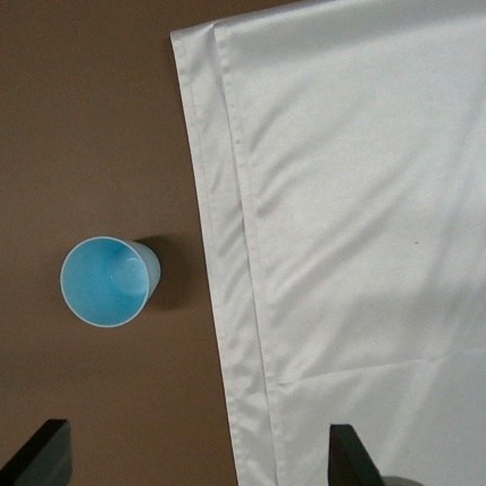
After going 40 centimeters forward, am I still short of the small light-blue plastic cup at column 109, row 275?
no
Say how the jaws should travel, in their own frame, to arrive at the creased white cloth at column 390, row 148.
16.0 centimeters to the right / 16.0 centimeters up / 25.8 centimeters forward
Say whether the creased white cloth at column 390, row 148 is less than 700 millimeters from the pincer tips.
yes
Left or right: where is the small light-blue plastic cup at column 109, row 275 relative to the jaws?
left
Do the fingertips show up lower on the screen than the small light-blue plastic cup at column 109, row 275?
yes
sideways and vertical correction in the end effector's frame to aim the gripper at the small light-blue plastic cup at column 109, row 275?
11.0 centimeters to the left / 4.0 centimeters up
